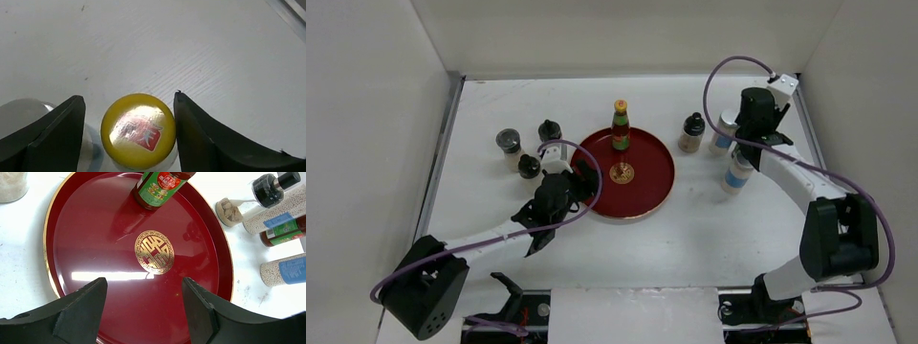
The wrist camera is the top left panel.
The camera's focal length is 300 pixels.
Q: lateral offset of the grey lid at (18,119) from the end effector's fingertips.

2.5 inches left

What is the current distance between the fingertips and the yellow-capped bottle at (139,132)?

1.1 inches

